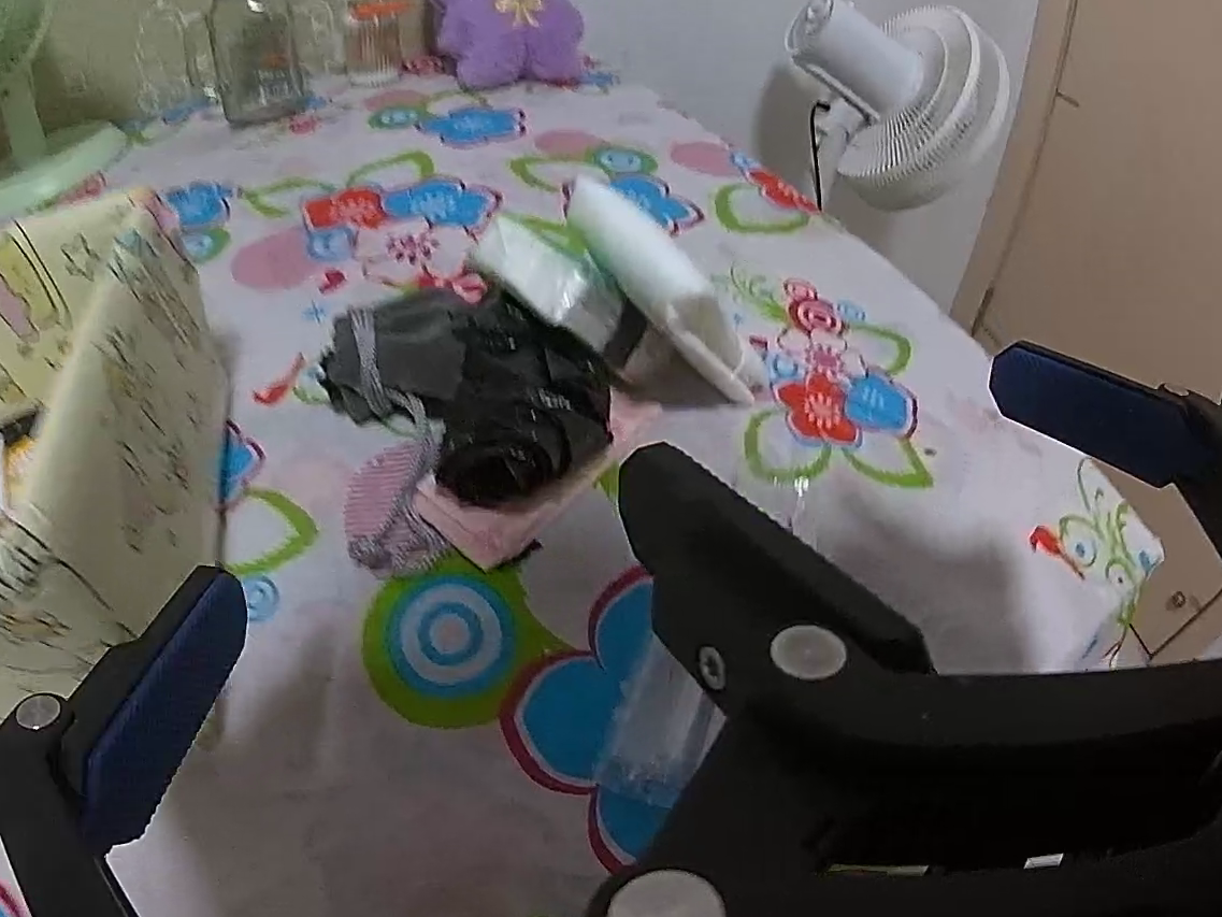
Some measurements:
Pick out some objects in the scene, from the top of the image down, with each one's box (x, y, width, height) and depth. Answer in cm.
- black plastic bag: [434, 293, 176, 214], 19.2 cm
- pink packet: [414, 392, 246, 178], 20.0 cm

